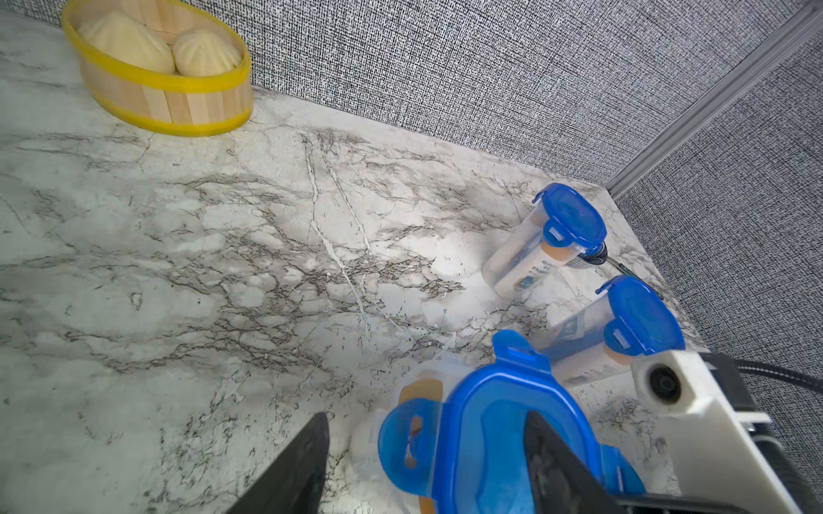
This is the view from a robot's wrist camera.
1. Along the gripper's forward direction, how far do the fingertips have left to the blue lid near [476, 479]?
0.2 inches.
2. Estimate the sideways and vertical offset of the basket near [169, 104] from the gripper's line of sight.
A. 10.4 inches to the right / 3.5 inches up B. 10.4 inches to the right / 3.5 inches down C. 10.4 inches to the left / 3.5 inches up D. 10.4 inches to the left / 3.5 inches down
C
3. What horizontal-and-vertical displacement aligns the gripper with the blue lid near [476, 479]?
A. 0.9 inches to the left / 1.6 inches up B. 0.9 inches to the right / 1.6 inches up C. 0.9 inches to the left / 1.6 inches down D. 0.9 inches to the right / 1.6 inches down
D
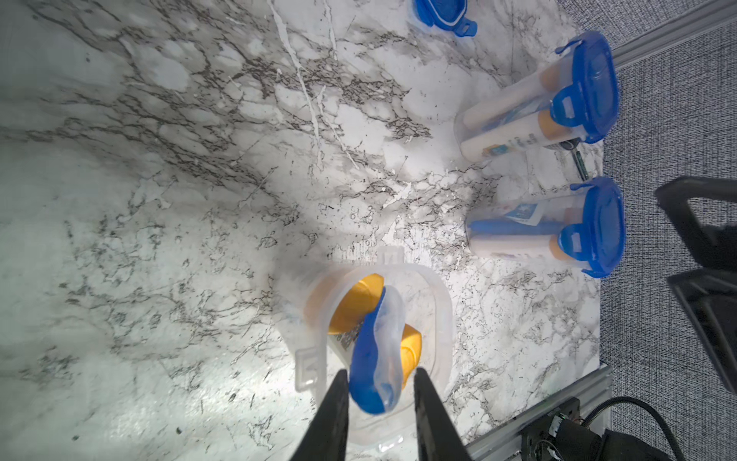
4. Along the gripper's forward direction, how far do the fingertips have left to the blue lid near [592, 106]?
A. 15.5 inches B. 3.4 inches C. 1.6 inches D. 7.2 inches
D
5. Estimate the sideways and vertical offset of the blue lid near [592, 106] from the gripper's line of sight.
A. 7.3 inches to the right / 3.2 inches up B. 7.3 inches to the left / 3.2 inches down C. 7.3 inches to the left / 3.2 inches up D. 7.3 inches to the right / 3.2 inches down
A
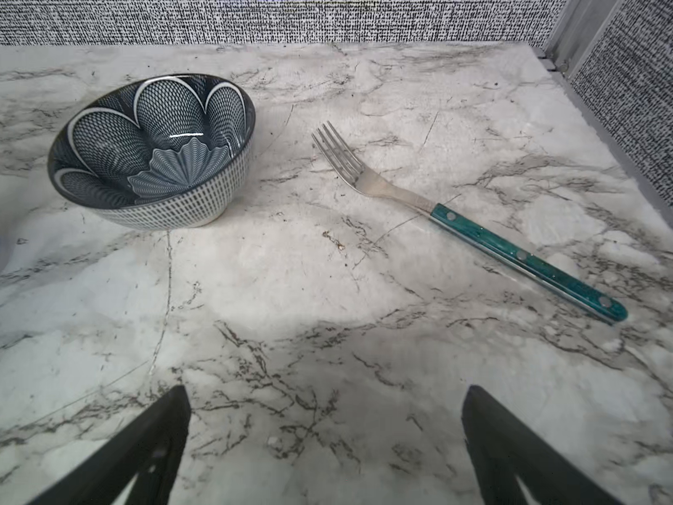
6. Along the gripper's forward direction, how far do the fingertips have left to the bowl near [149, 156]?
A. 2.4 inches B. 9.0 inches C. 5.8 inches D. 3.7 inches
C
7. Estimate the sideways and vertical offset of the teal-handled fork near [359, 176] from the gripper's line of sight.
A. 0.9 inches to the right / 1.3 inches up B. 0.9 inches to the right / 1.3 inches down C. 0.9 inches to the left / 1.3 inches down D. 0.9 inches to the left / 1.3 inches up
A
